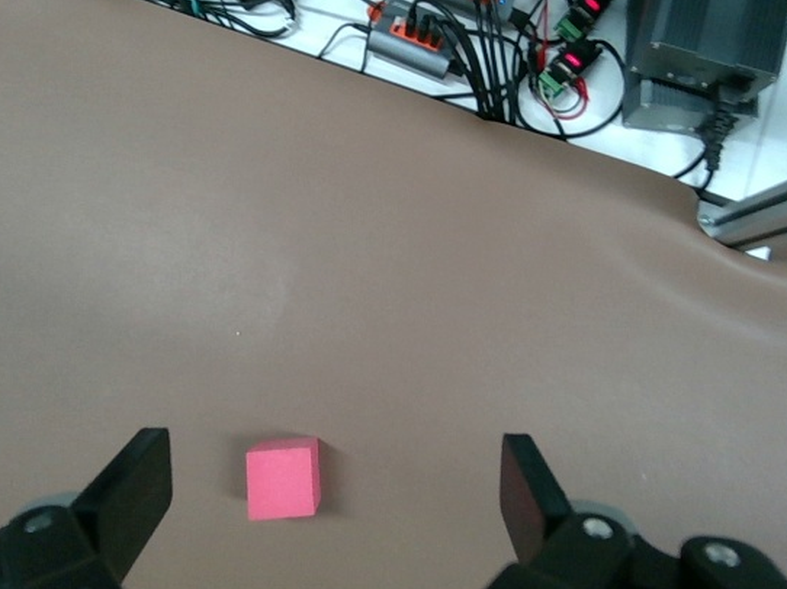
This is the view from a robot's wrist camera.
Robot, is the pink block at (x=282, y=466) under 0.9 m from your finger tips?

Yes.

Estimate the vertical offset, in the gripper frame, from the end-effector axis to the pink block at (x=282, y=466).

0.161 m down.

